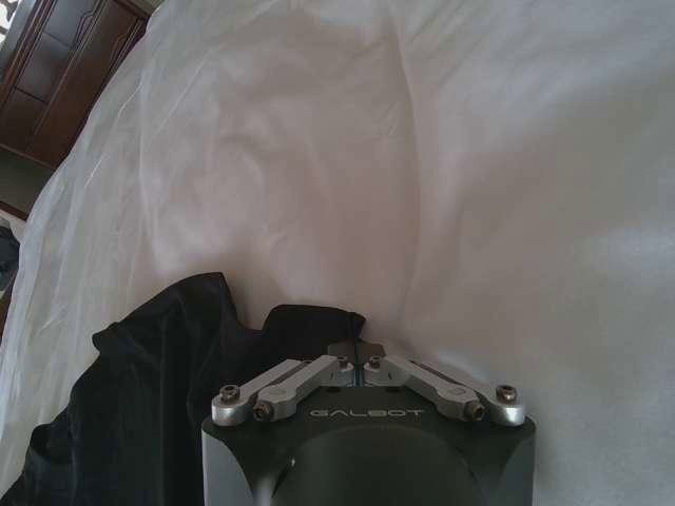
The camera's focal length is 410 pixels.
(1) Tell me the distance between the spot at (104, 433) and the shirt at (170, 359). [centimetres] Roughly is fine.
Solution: 12
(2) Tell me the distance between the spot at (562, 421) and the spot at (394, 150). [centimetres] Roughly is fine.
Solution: 16
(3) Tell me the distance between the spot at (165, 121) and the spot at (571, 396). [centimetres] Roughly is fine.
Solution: 53
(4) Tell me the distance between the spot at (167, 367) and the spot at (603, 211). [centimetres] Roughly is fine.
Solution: 29
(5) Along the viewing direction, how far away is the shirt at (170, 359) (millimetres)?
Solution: 308
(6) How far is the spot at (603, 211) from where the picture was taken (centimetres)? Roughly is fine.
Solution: 14
